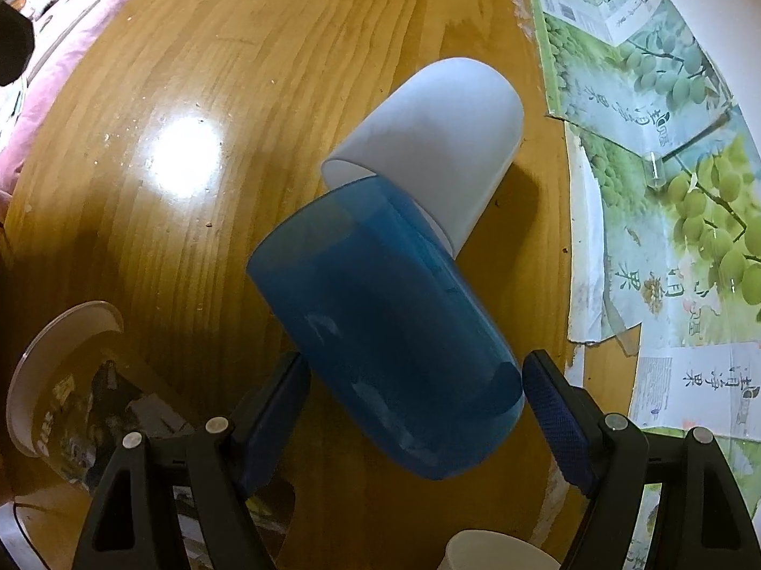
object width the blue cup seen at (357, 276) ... 5.6 cm
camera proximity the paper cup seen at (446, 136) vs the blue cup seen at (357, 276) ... the blue cup
